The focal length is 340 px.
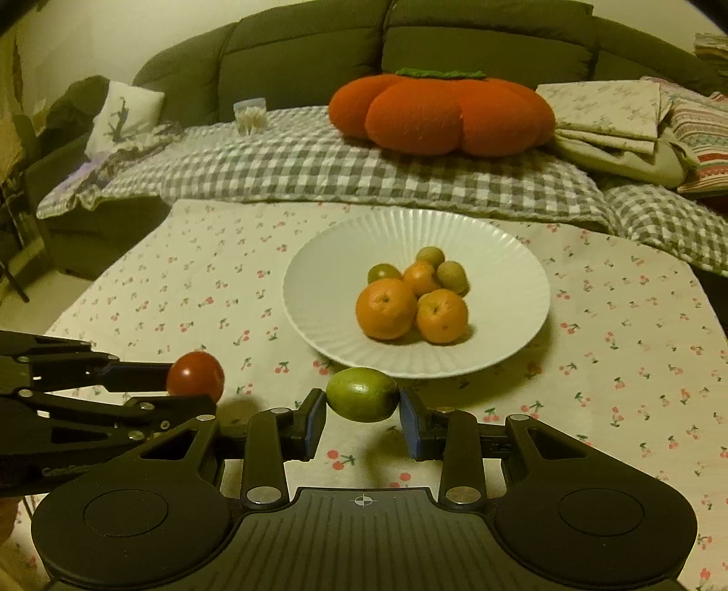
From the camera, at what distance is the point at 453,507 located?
0.180 ft

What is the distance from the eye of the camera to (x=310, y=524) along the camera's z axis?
50 mm

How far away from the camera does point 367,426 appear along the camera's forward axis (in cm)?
20.9

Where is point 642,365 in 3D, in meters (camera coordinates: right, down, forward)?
(0.235, 0.044, 0.214)

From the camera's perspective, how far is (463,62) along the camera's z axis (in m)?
0.678

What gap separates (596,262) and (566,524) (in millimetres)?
369

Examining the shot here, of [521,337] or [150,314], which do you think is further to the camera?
[150,314]

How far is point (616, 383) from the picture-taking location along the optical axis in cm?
20.6

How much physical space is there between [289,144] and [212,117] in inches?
29.78

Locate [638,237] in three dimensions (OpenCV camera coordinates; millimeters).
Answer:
(357, -101, 328)

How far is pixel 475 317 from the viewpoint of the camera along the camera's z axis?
25.5 centimetres

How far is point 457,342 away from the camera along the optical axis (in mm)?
228

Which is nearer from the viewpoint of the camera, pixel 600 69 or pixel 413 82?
pixel 413 82

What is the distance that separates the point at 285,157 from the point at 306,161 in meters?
0.041

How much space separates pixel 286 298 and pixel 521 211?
300 millimetres

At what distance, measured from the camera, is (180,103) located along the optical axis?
0.916m

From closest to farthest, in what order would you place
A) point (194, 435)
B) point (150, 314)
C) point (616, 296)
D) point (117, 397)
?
point (194, 435)
point (117, 397)
point (616, 296)
point (150, 314)
